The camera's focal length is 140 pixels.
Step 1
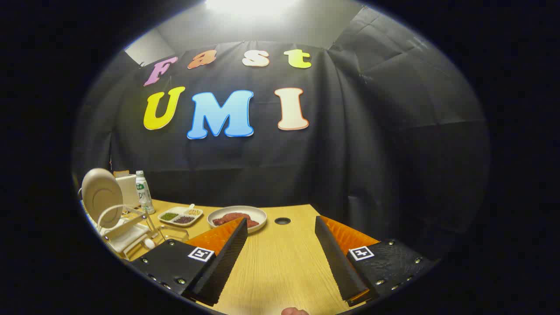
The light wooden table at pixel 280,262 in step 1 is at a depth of 0.22 m.
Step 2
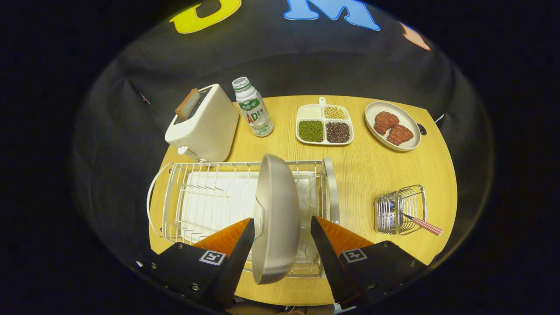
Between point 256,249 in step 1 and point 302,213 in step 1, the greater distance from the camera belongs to point 302,213 in step 1.
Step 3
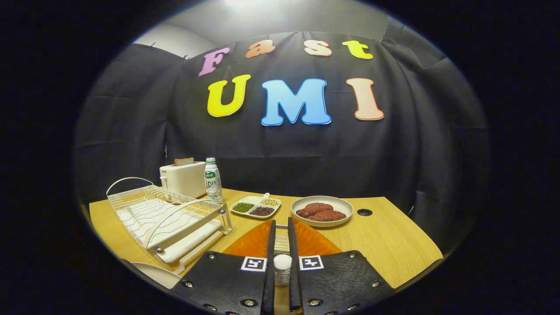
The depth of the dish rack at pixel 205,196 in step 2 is 0.32 m.
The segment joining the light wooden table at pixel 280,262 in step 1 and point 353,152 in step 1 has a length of 0.63 m.
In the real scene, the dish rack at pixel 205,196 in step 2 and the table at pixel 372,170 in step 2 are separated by 0.42 m, point to point.
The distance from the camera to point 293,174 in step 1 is 0.72 m.
